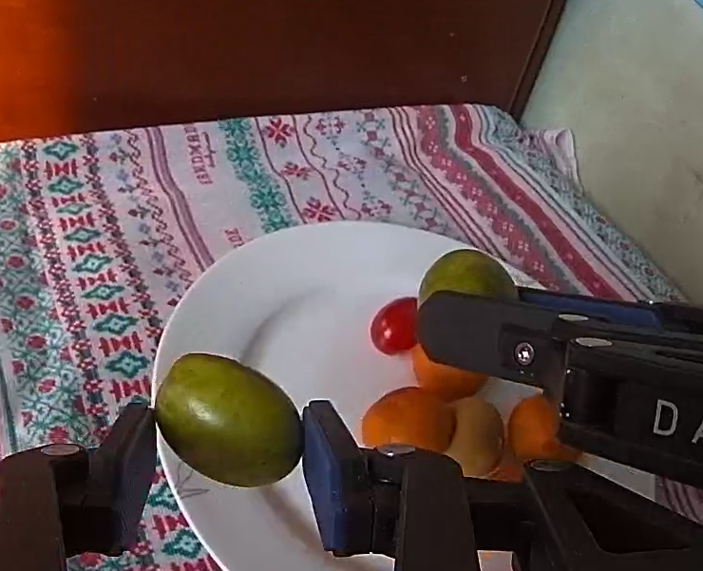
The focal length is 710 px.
distance from camera to the yellowish fruit located at 479,433? (Unit: mm) Number only. 249
Give me the range from the camera to the point at 672,197. (Unit: mm) Number only. 396
How far into the scene is the point at 356,29, counting from the camera? (Unit: mm) Number only. 372
I'd like the distance from the camera to the plate located at 289,296. (Unit: mm) Number only. 294
I'd like the distance from the camera to the point at 526,47. (Unit: mm) Number only. 441
Does the point at 624,174 lie farther from the camera than the point at 256,237? Answer yes or no. Yes
Along the viewing direction, how far away is the point at 114,490? (Unit: mm) Number only. 100
What's the z-distance of the point at 287,239 from the camera? (Unit: mm) Number only. 309
